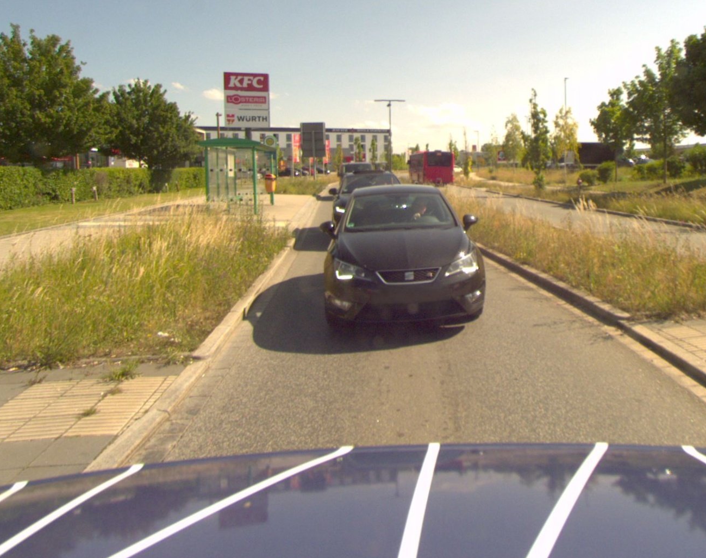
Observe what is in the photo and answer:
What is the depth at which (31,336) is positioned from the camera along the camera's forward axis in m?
4.84

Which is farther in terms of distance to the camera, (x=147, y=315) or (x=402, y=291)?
(x=147, y=315)

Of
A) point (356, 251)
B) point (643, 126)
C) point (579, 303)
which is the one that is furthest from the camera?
point (643, 126)

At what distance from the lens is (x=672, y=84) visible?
19411 millimetres

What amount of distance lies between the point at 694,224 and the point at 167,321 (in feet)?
46.0

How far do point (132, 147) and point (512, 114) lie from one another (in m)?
38.1

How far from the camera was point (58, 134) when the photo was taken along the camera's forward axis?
19340 millimetres

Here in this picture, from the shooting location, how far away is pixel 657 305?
15.5ft

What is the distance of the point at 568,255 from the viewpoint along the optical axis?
730cm

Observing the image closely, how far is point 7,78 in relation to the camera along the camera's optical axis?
64.1 feet

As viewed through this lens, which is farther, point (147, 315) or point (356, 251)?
point (147, 315)

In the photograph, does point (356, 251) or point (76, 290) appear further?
point (76, 290)

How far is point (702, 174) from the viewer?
28.2 m

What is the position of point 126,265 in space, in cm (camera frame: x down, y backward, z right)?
(-27, -794, -318)

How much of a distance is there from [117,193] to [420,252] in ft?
80.5

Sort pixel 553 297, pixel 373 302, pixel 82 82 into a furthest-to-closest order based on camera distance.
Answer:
pixel 82 82, pixel 553 297, pixel 373 302

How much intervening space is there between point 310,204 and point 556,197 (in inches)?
471

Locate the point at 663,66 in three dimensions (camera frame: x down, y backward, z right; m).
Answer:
(-11.84, -24.11, 17.71)

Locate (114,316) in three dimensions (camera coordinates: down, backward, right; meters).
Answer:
(0.34, -5.95, -2.46)

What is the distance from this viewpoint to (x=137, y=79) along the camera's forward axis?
1144 inches

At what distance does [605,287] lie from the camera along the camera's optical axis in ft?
18.4

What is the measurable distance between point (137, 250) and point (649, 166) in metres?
32.6

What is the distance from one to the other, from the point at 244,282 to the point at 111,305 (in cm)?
214
